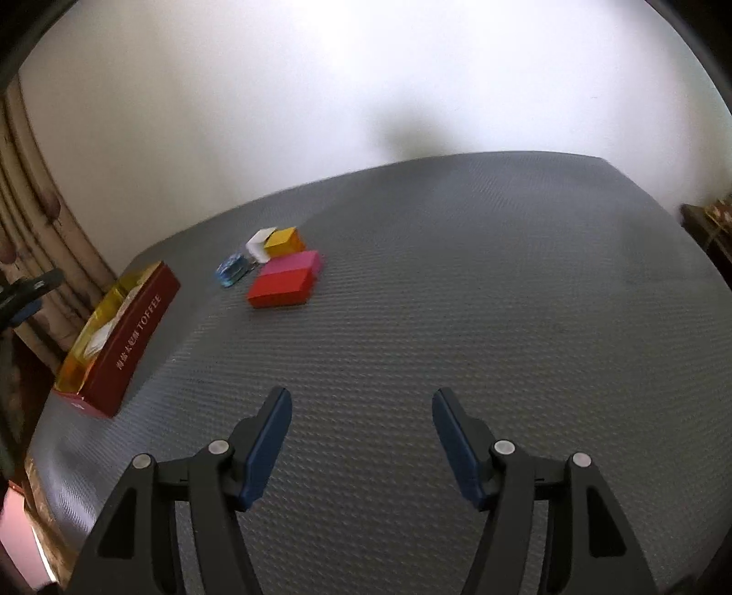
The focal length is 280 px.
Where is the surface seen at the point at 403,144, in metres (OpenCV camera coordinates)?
(0.072, -0.305, 0.435)

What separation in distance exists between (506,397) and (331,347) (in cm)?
11.6

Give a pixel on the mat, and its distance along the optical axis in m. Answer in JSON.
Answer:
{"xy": [458, 297], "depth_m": 0.188}

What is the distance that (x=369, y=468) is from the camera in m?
0.127

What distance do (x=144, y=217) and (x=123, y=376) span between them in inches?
23.61

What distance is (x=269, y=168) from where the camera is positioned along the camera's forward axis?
0.492m

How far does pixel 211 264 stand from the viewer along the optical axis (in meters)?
0.355

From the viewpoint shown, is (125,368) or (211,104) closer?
(125,368)

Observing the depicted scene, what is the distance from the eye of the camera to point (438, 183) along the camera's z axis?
322 mm

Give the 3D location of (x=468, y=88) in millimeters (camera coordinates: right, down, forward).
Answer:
(177, -380, 335)

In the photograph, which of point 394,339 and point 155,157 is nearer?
point 394,339

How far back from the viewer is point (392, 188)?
0.342 metres

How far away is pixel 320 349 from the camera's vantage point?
19.2cm

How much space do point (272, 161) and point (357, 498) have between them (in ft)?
1.854

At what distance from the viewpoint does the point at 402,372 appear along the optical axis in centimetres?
16.2

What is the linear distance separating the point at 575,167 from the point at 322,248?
1.272 feet

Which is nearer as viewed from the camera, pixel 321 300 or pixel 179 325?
pixel 321 300

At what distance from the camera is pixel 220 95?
0.369 m
